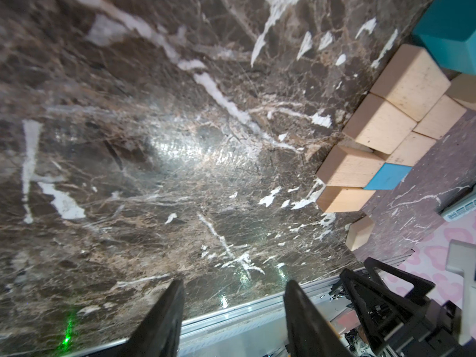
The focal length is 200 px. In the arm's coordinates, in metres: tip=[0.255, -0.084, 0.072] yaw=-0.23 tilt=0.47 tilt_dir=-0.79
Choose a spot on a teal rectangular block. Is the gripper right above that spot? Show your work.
Teal rectangular block: at (459, 27)
Going straight down, the gripper lands at: (199, 199)
Offset right in the picture: about 0.144 m
Offset up in the picture: about 0.087 m
Picture right, in the arm's axes = (cos(yaw), sin(yaw)) = (cos(-0.23), sin(-0.23)) = (0.974, -0.228)
Picture up, in the arm's axes = (-sin(yaw), cos(yaw)) = (0.228, 0.974)
Move = offset right * picture right + offset up * picture up = 0.144 * (0.974, -0.228) + 0.087 * (0.228, 0.974) = (0.160, 0.052) m
Goal = tip + move = (0.255, -0.084) + (0.160, 0.052) = (0.415, -0.032) m
Distance to move = sqrt(0.160^2 + 0.052^2) = 0.168 m
Lined up (within 0.02 m)? 0.168 >= 0.02, so no
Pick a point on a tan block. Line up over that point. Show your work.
Tan block: at (412, 82)
Going straight down, the gripper lands at: (199, 199)
Offset right in the picture: about 0.143 m
Offset up in the picture: about 0.059 m
Picture right, in the arm's axes = (cos(yaw), sin(yaw)) = (cos(-0.23), sin(-0.23)) = (0.974, -0.228)
Picture up, in the arm's axes = (-sin(yaw), cos(yaw)) = (0.228, 0.974)
Move = offset right * picture right + offset up * picture up = 0.143 * (0.974, -0.228) + 0.059 * (0.228, 0.974) = (0.153, 0.025) m
Goal = tip + move = (0.255, -0.084) + (0.153, 0.025) = (0.408, -0.059) m
Distance to move = sqrt(0.153^2 + 0.025^2) = 0.155 m
Lined up already (within 0.02 m)? 0.155 >= 0.02, so no
